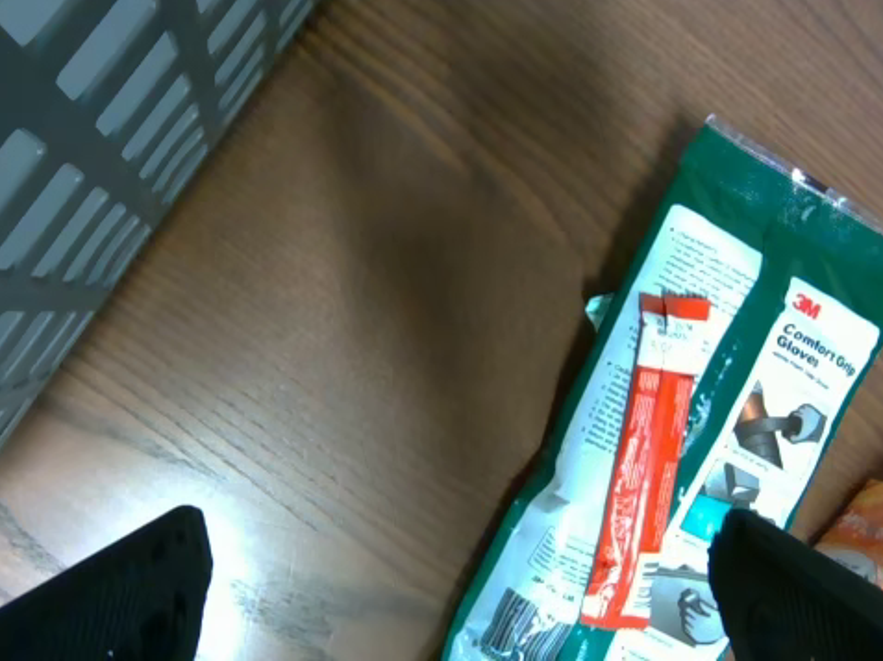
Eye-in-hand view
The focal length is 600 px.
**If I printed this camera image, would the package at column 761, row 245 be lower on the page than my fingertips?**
No.

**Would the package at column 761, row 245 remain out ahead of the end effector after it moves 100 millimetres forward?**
yes

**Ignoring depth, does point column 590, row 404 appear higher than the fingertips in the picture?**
Yes.

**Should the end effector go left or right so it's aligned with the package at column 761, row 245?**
The package at column 761, row 245 lies to the gripper's right.

